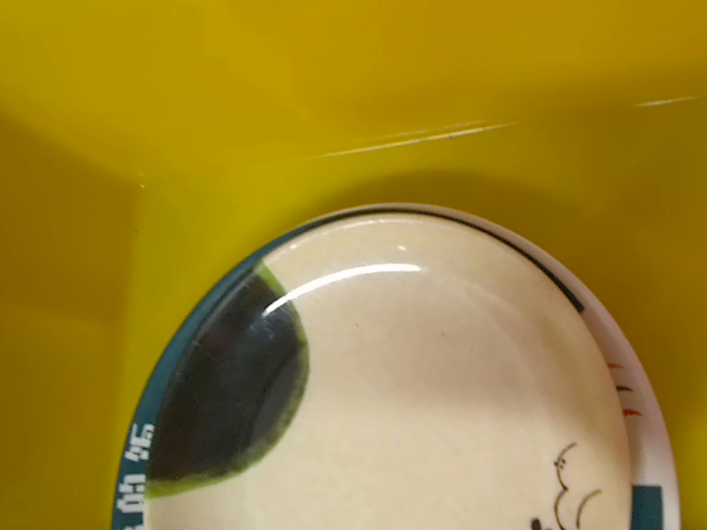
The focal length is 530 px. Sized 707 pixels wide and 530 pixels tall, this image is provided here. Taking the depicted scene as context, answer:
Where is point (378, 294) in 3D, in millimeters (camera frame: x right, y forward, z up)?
(9, 181, -9)

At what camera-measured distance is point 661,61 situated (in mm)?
155

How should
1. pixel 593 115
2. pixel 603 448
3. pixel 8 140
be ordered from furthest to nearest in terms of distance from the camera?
pixel 8 140
pixel 593 115
pixel 603 448

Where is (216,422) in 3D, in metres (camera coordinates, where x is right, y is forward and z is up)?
(-0.044, 0.192, -0.050)

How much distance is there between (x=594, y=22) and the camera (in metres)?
0.15

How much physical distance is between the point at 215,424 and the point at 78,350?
62mm

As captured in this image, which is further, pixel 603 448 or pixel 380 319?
pixel 380 319

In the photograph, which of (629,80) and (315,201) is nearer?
(629,80)

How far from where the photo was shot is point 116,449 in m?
0.22

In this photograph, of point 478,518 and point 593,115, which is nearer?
point 478,518

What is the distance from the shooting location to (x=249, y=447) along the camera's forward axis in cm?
18.9

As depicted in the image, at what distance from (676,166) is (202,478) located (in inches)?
7.40

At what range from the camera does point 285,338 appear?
19.3cm

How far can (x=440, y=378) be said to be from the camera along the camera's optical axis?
0.17 metres

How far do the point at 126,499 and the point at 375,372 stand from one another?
90 mm

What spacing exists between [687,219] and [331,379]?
13.2 centimetres

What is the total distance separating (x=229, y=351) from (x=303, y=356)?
0.96 inches

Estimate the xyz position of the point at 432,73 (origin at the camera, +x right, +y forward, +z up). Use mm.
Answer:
(27, 174, 57)

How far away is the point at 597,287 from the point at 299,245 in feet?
0.33

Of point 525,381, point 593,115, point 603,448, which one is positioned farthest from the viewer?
point 593,115

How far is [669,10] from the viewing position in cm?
13.9

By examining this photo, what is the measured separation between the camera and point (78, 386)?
0.716 feet

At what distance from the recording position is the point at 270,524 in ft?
0.60
